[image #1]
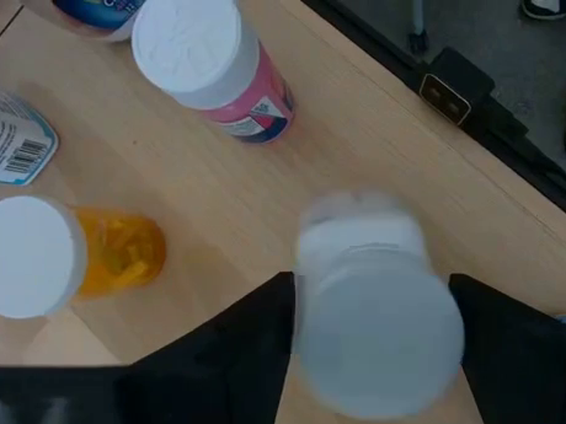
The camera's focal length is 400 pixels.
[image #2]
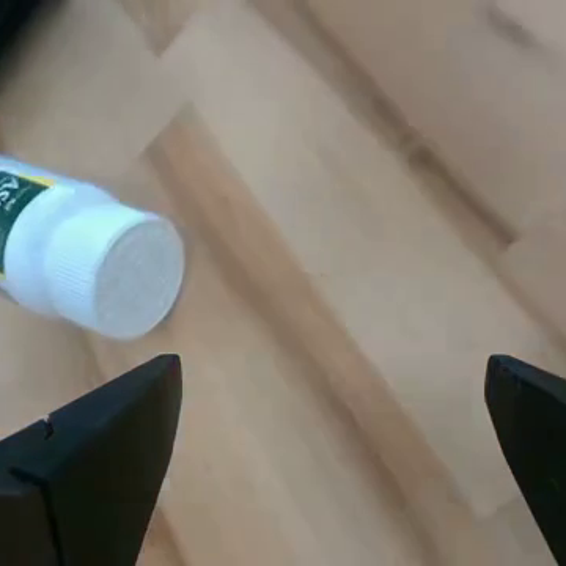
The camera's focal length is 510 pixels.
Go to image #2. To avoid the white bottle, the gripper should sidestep right.
